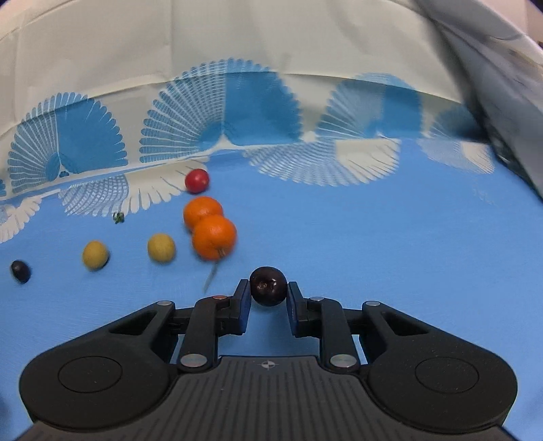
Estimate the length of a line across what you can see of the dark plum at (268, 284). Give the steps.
Physical size ≈ 2.2 cm
Edges: (268, 266), (268, 306)
Size in the image = 306 - 266 = 40 px
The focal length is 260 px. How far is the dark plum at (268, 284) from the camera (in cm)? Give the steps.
Depth = focal length · physical size / size in the image = 260 · 2.2 / 40 = 14.3 cm
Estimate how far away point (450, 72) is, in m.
0.387
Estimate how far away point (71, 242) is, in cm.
23.4
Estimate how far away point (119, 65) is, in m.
0.287
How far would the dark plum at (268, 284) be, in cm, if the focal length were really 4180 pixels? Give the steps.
Depth = focal length · physical size / size in the image = 4180 · 2.2 / 40 = 229.9 cm
